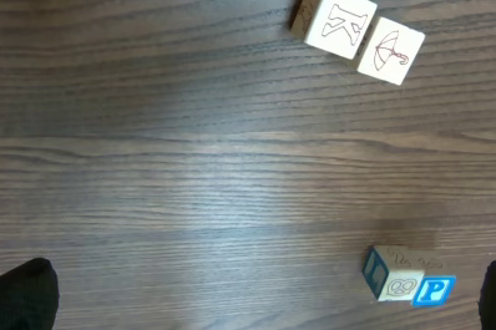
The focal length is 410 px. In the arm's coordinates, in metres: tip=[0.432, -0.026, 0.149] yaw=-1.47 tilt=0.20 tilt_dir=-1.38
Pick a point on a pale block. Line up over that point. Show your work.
Pale block: pixel (334, 13)
Going straight down, the gripper lands at: (208, 85)
Offset right in the picture ≈ 0.062 m
Offset up in the picture ≈ 0.043 m
Picture right, in the arm's axes = (cos(yaw), sin(yaw)) = (cos(-1.47), sin(-1.47)) = (0.101, -0.995)
Picture up, in the arm's axes = (-sin(yaw), cos(yaw)) = (0.995, 0.101)
Move = offset right × picture right + offset up × picture up = 0.062 × (0.101, -0.995) + 0.043 × (0.995, 0.101) = (0.049, -0.057) m
Target = tip + move = (0.432, -0.026) + (0.049, -0.057) = (0.481, -0.083) m
Distance to move = √(0.049² + (-0.057)²) = 0.075 m
Lined up before moving (within 0.02 m)? 0.075 ≥ 0.02, so no
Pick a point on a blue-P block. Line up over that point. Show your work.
Blue-P block: pixel (434, 288)
Going straight down, the gripper lands at: (208, 85)
Offset right in the picture ≈ 0.161 m
Offset up in the picture ≈ -0.161 m
Picture right, in the arm's axes = (cos(yaw), sin(yaw)) = (cos(-1.47), sin(-1.47)) = (0.101, -0.995)
Picture up, in the arm's axes = (-sin(yaw), cos(yaw)) = (0.995, 0.101)
Move = offset right × picture right + offset up × picture up = 0.161 × (0.101, -0.995) + (-0.161) × (0.995, 0.101) = (-0.144, -0.176) m
Target = tip + move = (0.432, -0.026) + (-0.144, -0.176) = (0.288, -0.202) m
Distance to move = √((-0.144)² + (-0.176)²) = 0.227 m
Lined up before moving (within 0.02 m)? 0.227 ≥ 0.02, so no
